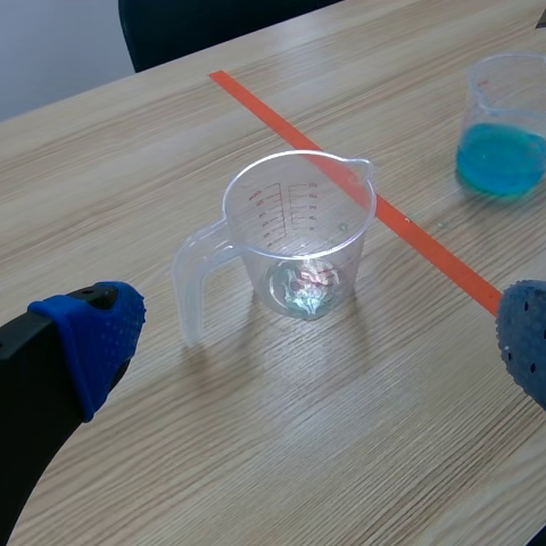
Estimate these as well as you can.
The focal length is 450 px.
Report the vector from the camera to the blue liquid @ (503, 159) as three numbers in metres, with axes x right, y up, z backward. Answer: (0.176, 0.100, -0.360)
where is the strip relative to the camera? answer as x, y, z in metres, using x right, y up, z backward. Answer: (0.137, 0.003, -0.339)
